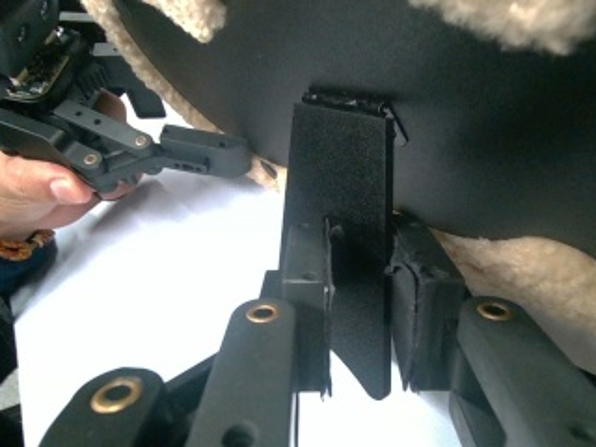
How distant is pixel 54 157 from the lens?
195mm

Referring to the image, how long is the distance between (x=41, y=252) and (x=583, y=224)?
0.322 m

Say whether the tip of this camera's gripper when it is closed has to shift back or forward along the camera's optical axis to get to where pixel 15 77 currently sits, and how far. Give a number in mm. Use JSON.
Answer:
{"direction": "forward", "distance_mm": 75}

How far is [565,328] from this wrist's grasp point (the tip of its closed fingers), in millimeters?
68

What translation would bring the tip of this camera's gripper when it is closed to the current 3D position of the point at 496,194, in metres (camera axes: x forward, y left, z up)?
(0.002, -0.042, 0.015)

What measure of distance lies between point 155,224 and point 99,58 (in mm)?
96

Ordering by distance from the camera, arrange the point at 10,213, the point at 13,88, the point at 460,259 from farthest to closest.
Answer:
the point at 10,213 → the point at 13,88 → the point at 460,259

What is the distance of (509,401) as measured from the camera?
51 millimetres

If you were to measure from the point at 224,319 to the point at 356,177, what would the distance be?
0.109m

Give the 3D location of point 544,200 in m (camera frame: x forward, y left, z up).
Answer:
(0.104, -0.066, 0.006)

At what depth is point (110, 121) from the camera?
7.58 inches

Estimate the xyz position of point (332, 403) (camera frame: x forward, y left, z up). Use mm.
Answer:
(133, -12, -59)

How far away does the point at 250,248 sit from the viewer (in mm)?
196

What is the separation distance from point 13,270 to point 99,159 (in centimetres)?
15.0

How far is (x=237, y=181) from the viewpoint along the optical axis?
23.4cm

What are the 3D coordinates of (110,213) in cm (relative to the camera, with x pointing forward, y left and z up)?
(29.5, 13.2, 0.7)

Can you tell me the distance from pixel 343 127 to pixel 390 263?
34mm

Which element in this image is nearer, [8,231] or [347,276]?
[347,276]

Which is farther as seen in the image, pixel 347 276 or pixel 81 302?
pixel 81 302

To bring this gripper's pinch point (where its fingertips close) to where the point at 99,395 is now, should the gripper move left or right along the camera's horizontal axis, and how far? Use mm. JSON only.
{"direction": "left", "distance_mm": 42}

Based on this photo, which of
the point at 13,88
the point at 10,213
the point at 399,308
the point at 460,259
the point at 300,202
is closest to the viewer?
the point at 399,308

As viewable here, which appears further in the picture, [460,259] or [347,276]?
[460,259]

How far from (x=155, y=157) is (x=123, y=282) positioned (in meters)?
0.084

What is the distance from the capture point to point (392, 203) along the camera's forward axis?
0.094 m

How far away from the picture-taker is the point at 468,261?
0.426ft

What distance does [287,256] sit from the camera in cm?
8.3

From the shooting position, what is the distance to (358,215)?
0.311ft
